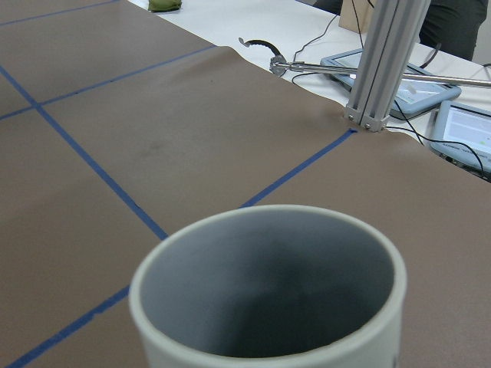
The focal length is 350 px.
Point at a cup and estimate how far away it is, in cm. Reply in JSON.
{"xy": [281, 285], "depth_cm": 15.3}
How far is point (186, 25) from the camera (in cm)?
114.8
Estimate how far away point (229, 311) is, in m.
0.149
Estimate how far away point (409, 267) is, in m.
0.398
